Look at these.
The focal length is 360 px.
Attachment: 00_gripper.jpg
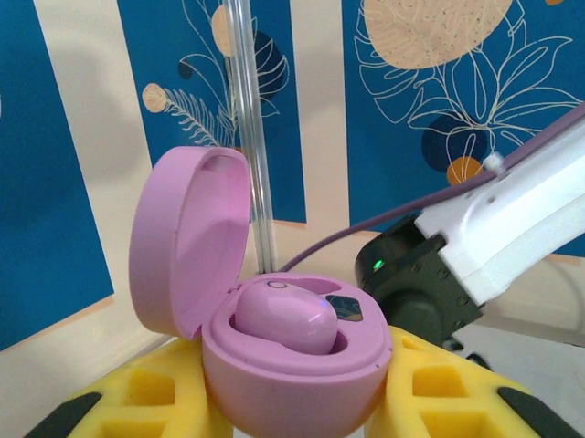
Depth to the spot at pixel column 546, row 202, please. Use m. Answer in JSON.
{"estimate_m": 0.202}
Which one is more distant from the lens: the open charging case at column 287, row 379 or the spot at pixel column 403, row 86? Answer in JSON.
{"estimate": "spot at pixel column 403, row 86"}
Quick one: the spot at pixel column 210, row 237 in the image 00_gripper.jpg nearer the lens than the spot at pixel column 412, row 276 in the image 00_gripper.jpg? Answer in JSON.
{"estimate": true}
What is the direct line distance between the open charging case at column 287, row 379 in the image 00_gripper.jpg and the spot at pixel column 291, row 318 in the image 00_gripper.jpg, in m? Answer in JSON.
{"estimate_m": 0.012}
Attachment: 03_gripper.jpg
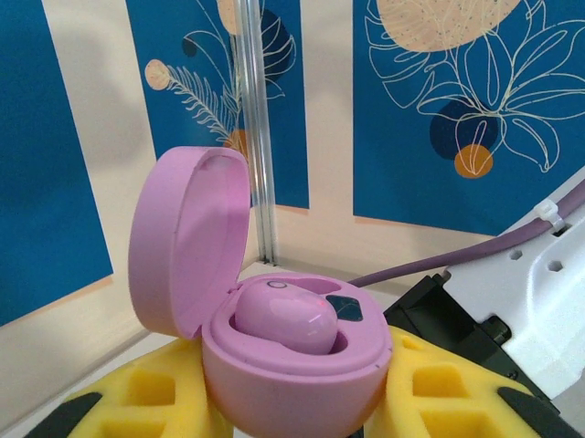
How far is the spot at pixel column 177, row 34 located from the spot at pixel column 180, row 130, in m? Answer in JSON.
{"estimate_m": 0.169}
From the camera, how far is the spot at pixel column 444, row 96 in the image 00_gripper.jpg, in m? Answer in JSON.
{"estimate_m": 0.623}
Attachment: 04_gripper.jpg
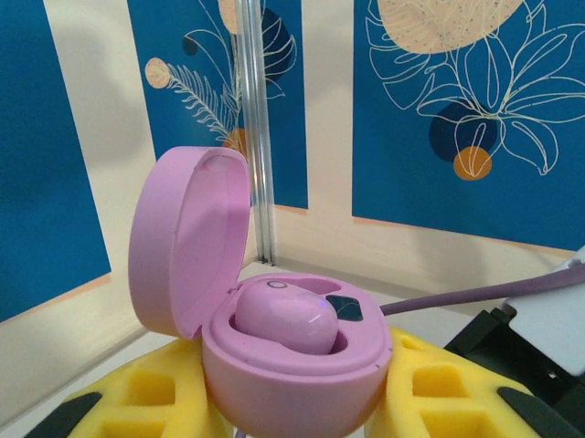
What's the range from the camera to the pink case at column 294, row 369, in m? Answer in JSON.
{"estimate_m": 0.065}
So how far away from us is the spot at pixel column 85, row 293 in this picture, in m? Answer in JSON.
{"estimate_m": 0.564}
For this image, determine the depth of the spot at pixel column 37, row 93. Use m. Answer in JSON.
{"estimate_m": 0.470}
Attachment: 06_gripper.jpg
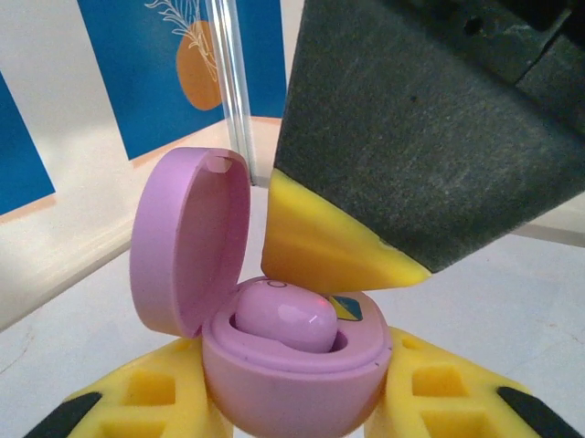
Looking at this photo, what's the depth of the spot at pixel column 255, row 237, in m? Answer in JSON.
{"estimate_m": 0.599}
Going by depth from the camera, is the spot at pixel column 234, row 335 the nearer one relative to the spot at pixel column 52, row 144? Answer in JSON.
{"estimate": true}
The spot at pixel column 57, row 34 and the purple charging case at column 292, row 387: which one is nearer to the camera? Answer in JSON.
{"estimate": "purple charging case at column 292, row 387"}
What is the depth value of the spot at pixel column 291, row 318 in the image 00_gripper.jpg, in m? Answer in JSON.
{"estimate_m": 0.066}
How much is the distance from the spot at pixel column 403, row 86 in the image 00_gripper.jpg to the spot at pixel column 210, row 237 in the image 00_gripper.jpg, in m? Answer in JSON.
{"estimate_m": 0.653}
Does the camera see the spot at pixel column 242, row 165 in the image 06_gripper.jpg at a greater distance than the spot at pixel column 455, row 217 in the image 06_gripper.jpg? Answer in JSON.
{"estimate": true}
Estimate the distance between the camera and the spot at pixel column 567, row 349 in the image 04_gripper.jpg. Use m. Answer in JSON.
{"estimate_m": 0.144}
